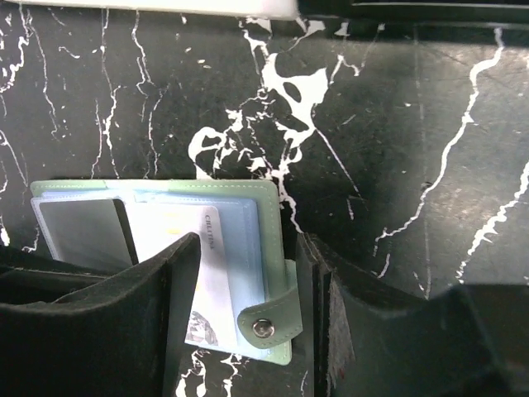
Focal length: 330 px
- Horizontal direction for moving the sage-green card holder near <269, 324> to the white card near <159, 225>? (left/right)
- left
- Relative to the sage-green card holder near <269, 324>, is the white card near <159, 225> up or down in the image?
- up
